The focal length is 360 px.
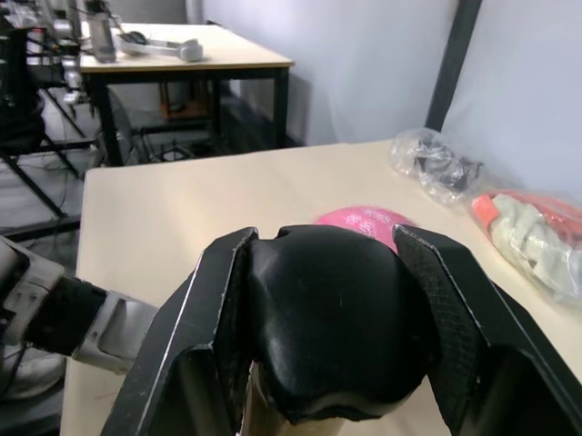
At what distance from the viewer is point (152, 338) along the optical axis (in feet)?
0.198

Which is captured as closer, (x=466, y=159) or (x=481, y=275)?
(x=481, y=275)

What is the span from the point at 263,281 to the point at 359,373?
2.5 centimetres

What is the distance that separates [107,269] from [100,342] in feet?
0.764

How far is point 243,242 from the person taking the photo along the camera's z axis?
0.084 meters

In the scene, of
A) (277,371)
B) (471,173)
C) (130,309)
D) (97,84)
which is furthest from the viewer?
(97,84)

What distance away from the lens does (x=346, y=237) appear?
0.085m

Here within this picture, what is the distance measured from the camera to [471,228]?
0.604 m

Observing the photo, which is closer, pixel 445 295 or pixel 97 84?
pixel 445 295

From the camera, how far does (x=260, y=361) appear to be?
0.212 ft

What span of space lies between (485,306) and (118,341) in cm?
30.2

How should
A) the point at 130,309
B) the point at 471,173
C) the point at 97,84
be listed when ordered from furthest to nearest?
the point at 97,84 → the point at 471,173 → the point at 130,309

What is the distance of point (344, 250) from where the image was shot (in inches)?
3.16

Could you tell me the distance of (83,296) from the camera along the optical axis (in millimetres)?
287

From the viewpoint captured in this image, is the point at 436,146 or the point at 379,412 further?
the point at 436,146

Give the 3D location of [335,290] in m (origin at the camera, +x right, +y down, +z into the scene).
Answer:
(0.009, 0.015, 0.071)

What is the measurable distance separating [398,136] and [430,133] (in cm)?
7.3

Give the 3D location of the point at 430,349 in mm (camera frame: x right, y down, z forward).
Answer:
(27, 26, 69)

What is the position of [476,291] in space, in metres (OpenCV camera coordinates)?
(0.033, 0.014, 0.064)

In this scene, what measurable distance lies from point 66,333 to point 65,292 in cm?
3.2

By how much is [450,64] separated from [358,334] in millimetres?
1042

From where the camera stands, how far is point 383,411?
0.065 metres

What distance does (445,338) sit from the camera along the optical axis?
0.223 feet
